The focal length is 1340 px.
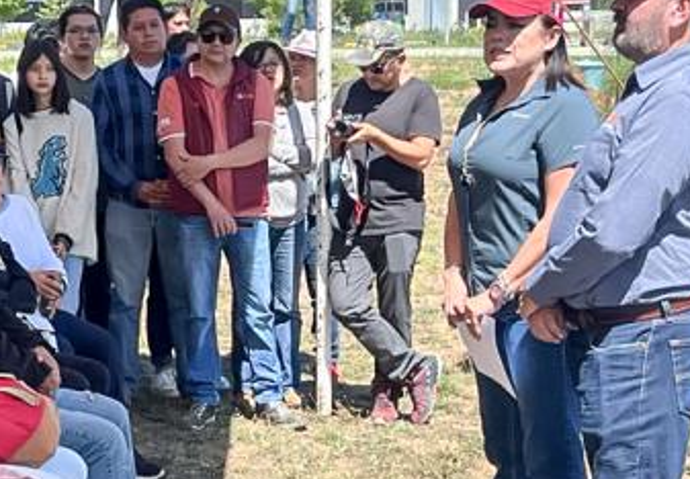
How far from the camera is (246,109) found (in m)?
6.17

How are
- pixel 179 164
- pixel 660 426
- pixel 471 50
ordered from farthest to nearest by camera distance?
pixel 471 50, pixel 179 164, pixel 660 426

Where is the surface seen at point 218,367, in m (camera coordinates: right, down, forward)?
(-0.61, 0.62, 6.44)

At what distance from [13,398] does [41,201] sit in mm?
2537

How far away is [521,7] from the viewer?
148 inches

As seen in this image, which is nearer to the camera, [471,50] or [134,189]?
[134,189]

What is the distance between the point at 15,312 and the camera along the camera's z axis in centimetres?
456

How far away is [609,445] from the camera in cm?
332

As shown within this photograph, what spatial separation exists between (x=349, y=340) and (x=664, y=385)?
493 centimetres

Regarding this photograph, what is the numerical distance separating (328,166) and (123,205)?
38.8 inches

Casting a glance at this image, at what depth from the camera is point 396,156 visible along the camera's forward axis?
20.4 feet

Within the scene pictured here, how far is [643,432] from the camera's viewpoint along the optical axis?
329 cm

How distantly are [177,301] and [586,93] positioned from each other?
9.69ft

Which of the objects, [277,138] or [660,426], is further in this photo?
[277,138]

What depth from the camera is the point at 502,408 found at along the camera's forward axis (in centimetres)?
416

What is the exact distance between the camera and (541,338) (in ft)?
11.3

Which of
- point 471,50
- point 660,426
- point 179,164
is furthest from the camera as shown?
point 471,50

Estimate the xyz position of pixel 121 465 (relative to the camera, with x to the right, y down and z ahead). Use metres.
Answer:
(-0.68, 0.69, 4.08)

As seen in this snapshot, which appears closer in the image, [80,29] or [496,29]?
[496,29]

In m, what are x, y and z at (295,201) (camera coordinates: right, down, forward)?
(-0.24, -0.18, 6.45)

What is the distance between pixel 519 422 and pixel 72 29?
3.25 metres

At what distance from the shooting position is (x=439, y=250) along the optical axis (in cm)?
1054

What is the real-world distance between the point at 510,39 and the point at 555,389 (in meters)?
0.98
